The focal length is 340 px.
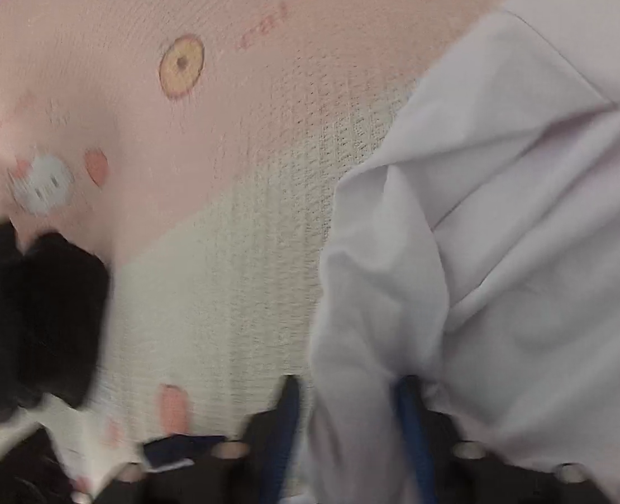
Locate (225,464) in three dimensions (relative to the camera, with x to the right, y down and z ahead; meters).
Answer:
(-0.021, 0.048, 0.067)

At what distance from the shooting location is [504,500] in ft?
0.164

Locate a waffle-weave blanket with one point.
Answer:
(265,142)

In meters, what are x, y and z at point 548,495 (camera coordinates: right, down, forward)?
(0.054, 0.056, 0.051)

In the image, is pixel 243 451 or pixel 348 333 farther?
pixel 348 333

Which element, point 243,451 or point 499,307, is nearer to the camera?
point 243,451

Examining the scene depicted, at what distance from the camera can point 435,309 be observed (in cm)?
10.6

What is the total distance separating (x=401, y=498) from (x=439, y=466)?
5.8 centimetres

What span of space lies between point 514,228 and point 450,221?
24 mm

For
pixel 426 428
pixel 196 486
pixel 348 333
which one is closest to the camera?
pixel 196 486

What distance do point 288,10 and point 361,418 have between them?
248 millimetres

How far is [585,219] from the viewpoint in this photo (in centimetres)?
8.2

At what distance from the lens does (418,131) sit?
0.376ft

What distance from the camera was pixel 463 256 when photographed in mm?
108

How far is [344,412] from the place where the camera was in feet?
0.347

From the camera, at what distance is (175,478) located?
6.3 centimetres

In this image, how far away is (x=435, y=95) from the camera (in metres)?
0.113
